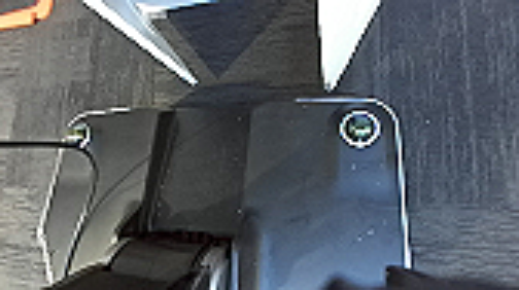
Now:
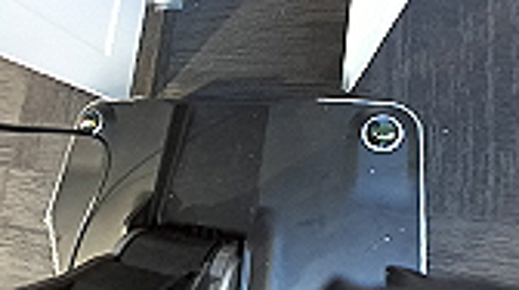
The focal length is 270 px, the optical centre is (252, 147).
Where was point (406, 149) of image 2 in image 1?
[383, 142]
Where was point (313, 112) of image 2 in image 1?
[293, 112]
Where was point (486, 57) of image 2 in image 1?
[462, 49]
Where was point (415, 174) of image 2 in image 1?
[394, 166]
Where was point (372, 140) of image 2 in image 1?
[350, 135]
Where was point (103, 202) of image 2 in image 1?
[93, 213]
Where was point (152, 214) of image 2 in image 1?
[143, 222]
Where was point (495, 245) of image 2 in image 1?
[485, 232]
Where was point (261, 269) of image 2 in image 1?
[251, 270]
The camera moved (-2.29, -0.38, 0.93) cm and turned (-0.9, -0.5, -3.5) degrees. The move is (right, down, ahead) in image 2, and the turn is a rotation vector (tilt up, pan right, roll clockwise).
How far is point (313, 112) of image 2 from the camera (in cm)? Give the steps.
Match in image 1: (293, 112)
Lens distortion: small
Corrected for the turn = (293, 112) rotated by (0.9, 0.5, 3.5) degrees = (298, 110)
Parallax in x = 298 - 313 = -15 px
Pixels from centre = 298 - 252 = 46 px
Depth = (focal length * move right - pixels from centre * move ahead) / parallax = (270 * (-2.29) - 46 * 0.93) / (-15) = (-618.3 - 42.78) / (-15) = -661.08 / (-15) = 44.1 cm
